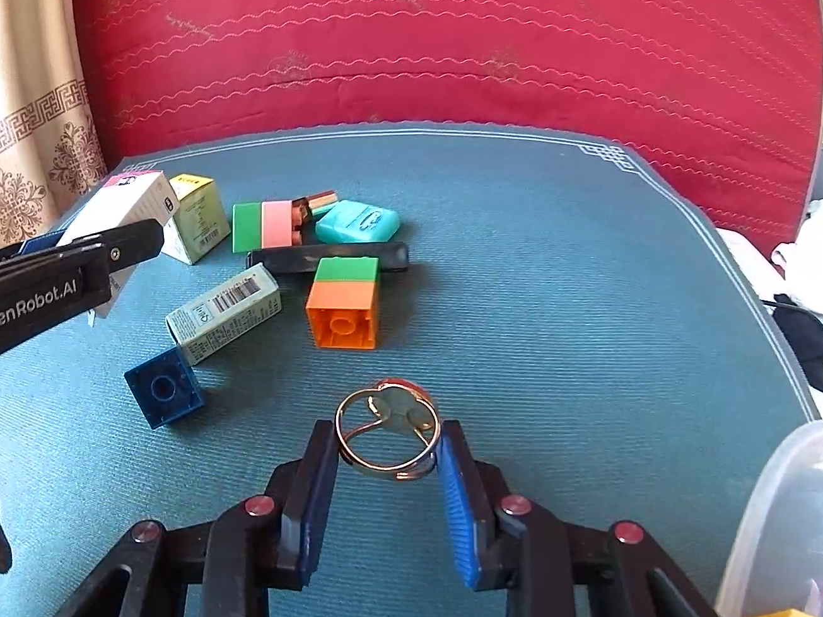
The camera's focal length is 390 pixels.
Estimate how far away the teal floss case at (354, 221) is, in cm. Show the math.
Real span ≈ 5.7 cm
Endpoints: (315, 223), (399, 219)
Apparent span = √((399 − 315)² + (223 − 219)²) = 84 px
Depth = focal length × real span ÷ apparent span = 390 × 5.7 ÷ 84 = 26.5 cm
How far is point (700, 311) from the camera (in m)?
0.21
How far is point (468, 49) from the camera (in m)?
0.44
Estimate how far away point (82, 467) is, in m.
0.15
